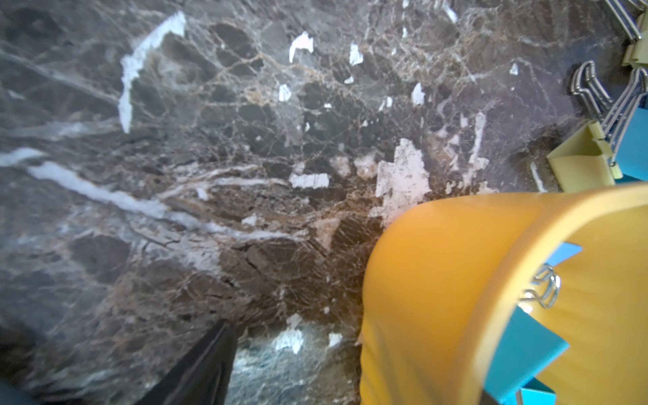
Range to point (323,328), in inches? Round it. 4 inches.
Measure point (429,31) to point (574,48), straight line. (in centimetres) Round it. 12 centimetres.
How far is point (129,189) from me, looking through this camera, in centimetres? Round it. 8 centimetres.
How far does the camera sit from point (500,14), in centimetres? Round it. 12 centimetres.
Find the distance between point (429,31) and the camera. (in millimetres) 110 millimetres.
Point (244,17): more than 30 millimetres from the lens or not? Yes.
